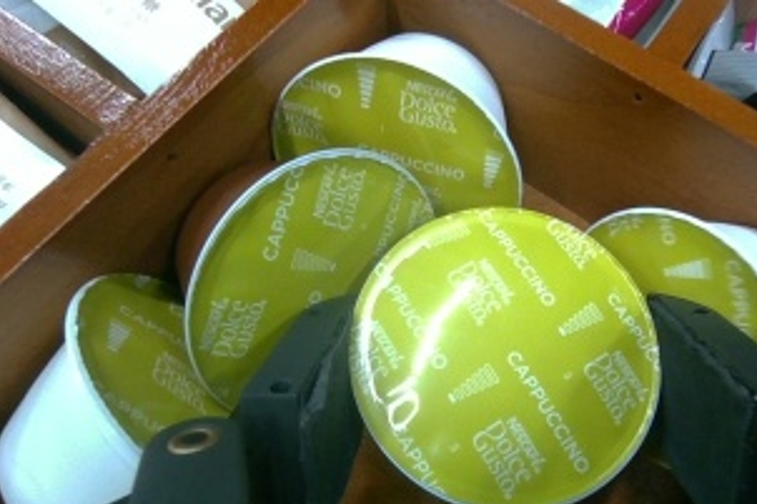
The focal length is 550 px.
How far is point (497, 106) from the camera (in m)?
0.12
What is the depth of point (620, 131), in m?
0.11
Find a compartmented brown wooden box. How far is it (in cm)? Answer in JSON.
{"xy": [630, 136], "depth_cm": 11.2}
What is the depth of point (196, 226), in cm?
9.9
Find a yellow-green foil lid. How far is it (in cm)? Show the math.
Position in the image: (302, 236)
Edge pixels: (189, 346), (388, 159)
Apparent size = √((388 − 189)² + (346 − 159)²) = 273 px
Physical size ≈ 4.5 cm
Depth = focal length × physical size / apparent size = 550 × 4.5 / 273 = 9.1 cm
